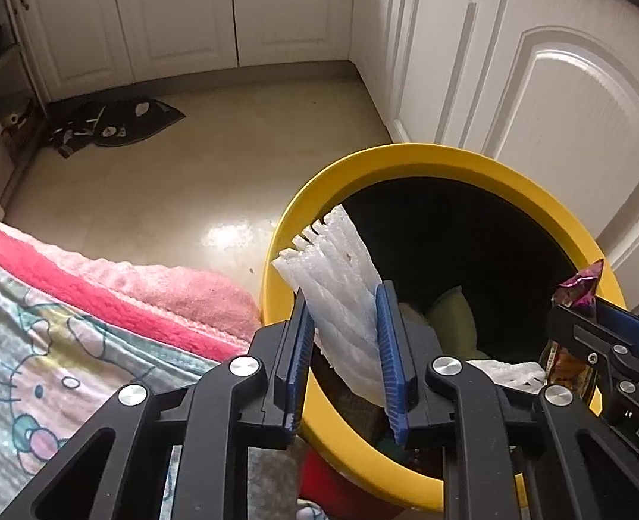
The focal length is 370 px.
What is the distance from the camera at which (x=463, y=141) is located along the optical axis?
571 millimetres

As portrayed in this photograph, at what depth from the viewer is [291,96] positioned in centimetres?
124.3

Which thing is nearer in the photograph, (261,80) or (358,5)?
(358,5)

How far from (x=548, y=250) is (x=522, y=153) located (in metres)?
0.20

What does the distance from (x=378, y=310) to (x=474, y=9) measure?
0.55 metres

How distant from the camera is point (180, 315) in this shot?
6.54 inches

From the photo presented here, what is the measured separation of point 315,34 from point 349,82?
9.37 inches

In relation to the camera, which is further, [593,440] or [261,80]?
[261,80]

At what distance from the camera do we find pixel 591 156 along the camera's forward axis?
290mm

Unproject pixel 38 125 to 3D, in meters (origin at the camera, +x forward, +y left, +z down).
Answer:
(1.052, 1.119, -0.473)

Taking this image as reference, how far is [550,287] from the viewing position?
11.18 inches

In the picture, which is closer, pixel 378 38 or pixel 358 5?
pixel 378 38

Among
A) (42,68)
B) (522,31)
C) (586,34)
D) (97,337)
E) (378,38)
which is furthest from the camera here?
(42,68)

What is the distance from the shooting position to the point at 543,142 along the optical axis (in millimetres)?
366

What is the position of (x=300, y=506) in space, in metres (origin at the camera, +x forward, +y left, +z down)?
(0.228, 0.017, 0.184)

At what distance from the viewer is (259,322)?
0.18m

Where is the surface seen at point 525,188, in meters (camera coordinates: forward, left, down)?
(0.278, -0.178, -0.058)

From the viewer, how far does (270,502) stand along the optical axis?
12.8 centimetres

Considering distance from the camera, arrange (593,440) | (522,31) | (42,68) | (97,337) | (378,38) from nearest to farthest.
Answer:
(593,440) < (97,337) < (522,31) < (378,38) < (42,68)

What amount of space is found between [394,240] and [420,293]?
0.315ft

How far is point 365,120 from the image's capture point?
1.16m

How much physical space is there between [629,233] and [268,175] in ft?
3.00

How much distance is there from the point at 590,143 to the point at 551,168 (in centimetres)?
7.4
